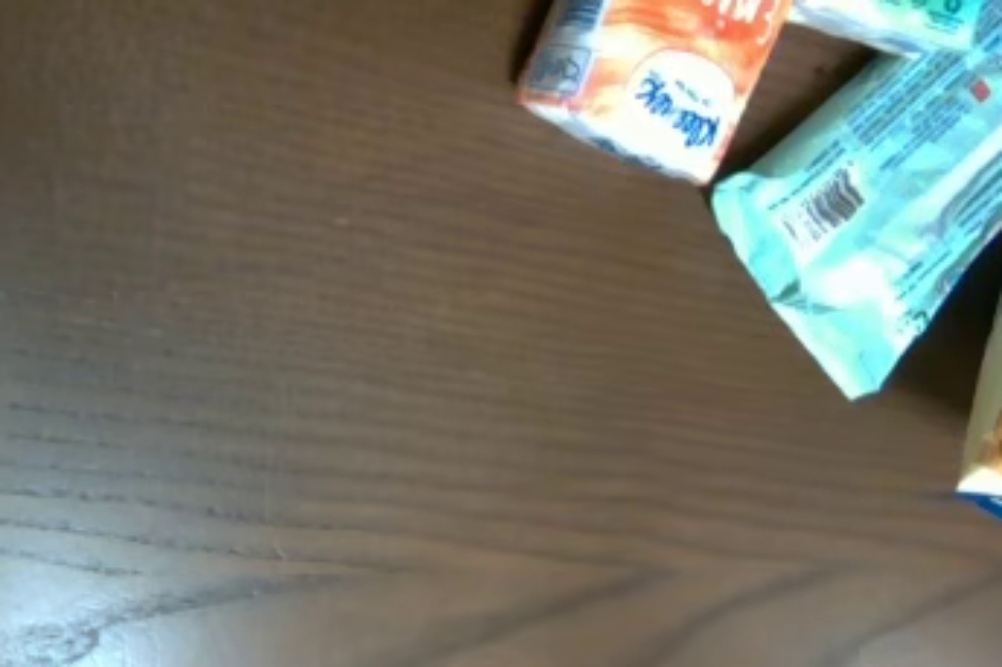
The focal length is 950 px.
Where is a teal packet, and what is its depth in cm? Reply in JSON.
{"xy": [948, 141], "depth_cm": 26.7}
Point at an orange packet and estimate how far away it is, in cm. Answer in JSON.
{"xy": [668, 16], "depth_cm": 22.0}
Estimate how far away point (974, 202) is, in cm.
26.9
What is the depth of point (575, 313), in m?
0.27
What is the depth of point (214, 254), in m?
0.23
